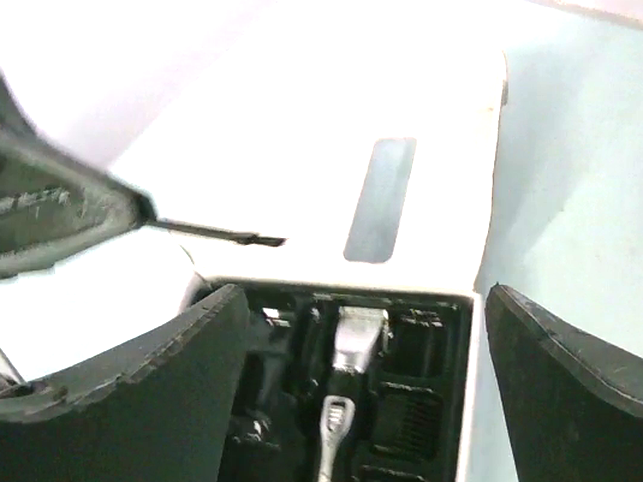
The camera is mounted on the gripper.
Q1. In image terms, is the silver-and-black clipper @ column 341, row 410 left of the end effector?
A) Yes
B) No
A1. A

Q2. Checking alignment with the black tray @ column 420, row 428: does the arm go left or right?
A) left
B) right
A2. B

